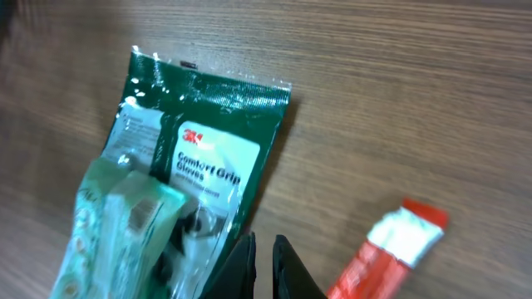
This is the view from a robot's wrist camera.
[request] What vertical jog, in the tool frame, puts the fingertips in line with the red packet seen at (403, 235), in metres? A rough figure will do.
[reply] 0.03 down
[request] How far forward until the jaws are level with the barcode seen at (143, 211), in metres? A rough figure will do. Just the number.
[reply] 0.07
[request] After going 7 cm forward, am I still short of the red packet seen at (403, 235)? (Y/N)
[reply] N
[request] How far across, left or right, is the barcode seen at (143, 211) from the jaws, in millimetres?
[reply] 76 left
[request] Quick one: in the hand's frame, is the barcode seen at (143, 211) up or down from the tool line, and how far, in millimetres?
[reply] 35 down
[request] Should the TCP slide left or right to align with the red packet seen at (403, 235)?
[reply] right
